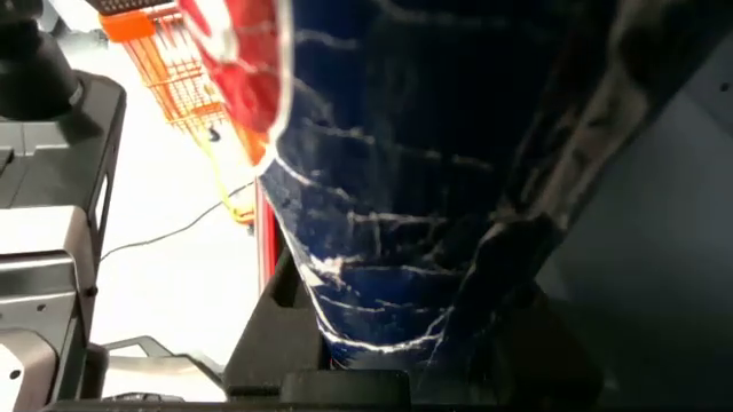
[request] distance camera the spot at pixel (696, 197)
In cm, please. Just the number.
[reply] 22.6
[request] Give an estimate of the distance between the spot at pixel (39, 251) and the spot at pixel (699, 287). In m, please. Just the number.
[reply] 0.482
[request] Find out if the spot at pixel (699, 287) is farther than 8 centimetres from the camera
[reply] yes
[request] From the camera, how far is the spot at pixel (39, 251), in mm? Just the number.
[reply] 332
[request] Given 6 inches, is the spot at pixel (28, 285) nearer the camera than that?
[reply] no
